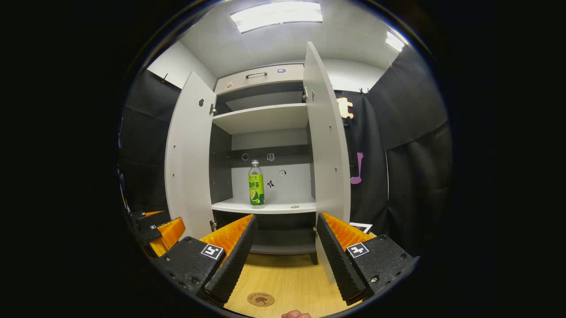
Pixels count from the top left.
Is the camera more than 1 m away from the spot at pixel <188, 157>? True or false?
false
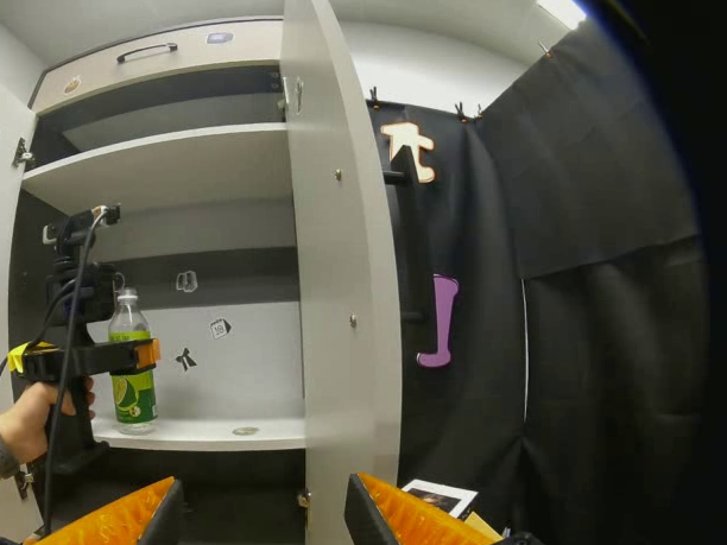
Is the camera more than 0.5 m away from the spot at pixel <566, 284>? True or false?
true
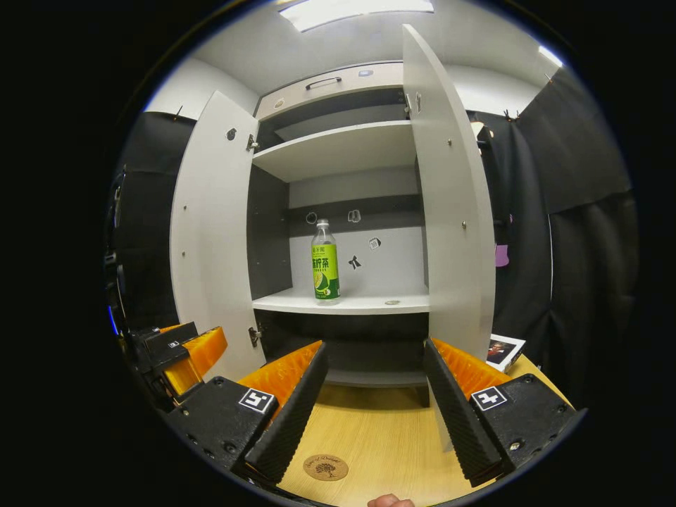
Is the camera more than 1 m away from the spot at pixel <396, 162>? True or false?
false
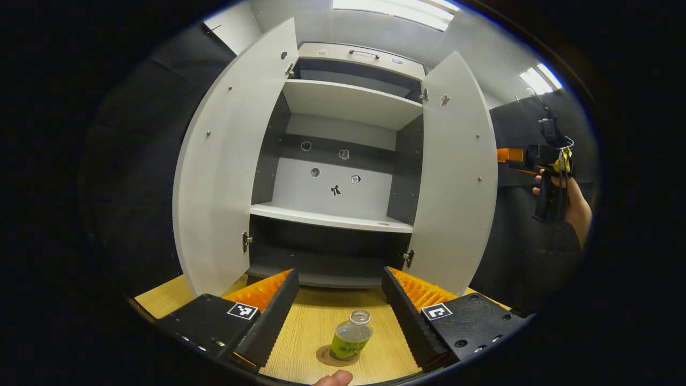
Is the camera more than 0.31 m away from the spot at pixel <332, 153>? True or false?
true
